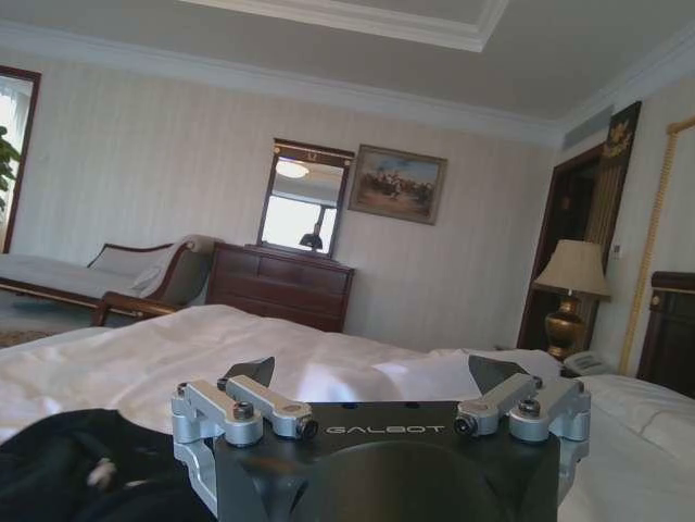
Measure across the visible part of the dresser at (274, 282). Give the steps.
True span ~ 109.9 cm
Edges: (212, 268), (348, 300)
Span in the image = sqrt((348 - 212)**2 + (300 - 268)**2) = 140 px
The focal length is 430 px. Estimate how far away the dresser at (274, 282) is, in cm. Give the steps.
Depth = focal length * true span / span in the image = 430 * 109.9 / 140 = 337.6 cm
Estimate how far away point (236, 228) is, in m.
3.783
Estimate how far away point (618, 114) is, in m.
2.691
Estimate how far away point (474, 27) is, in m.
2.721
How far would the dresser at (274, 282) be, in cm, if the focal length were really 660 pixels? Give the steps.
Depth = focal length * true span / span in the image = 660 * 109.9 / 140 = 518.1 cm
